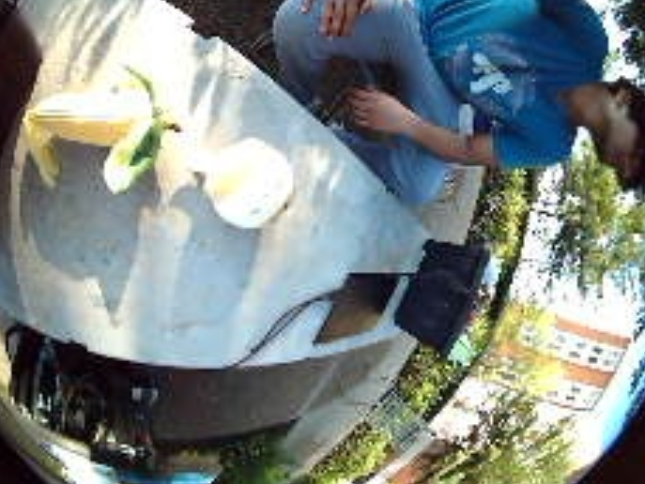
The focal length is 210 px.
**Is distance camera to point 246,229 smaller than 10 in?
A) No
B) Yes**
A

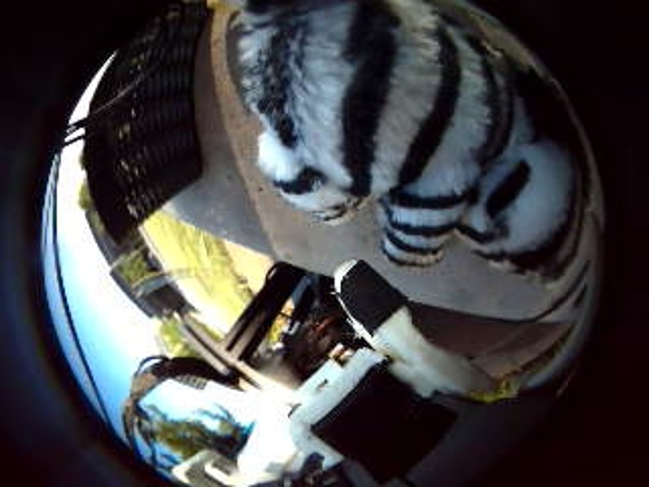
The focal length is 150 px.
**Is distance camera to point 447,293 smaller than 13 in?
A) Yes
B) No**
A

